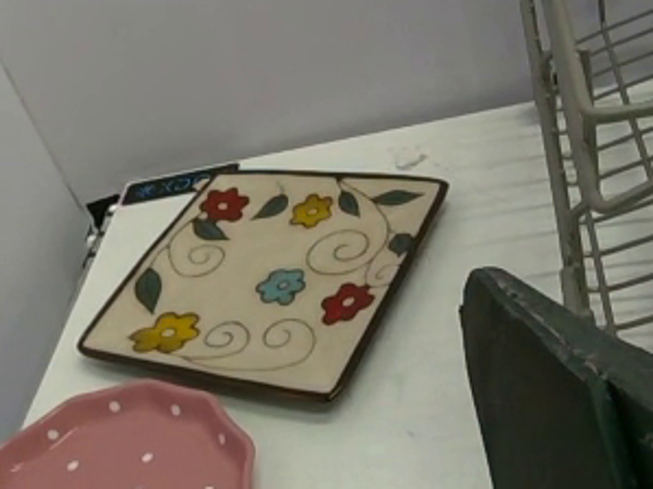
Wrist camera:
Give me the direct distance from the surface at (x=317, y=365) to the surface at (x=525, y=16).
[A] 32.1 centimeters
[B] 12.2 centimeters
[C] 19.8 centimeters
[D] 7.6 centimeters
[A] 32.1 centimeters
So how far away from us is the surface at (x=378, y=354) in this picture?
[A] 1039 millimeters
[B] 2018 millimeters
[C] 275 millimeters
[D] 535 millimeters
[D] 535 millimeters
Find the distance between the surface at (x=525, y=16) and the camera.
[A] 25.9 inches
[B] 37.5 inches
[A] 25.9 inches
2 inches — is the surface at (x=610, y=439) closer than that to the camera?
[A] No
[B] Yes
[A] No
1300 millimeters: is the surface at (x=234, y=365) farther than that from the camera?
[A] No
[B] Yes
[A] No
